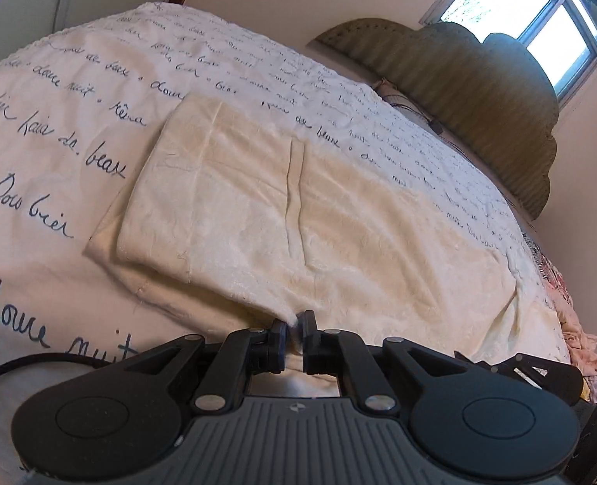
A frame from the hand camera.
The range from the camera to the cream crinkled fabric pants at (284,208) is 215 mm.
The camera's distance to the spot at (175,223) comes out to 152 mm.
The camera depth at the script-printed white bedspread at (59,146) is 156 mm.
